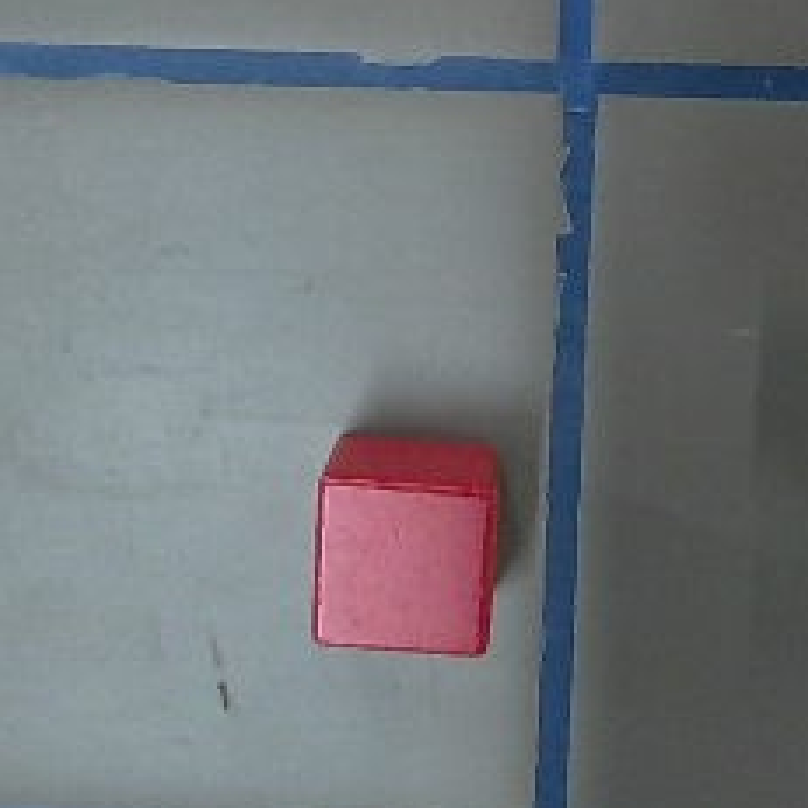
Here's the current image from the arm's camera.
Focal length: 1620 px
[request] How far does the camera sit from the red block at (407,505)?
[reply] The camera is 44.2 centimeters from the red block at (407,505).
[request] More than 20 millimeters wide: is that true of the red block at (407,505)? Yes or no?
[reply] Yes.
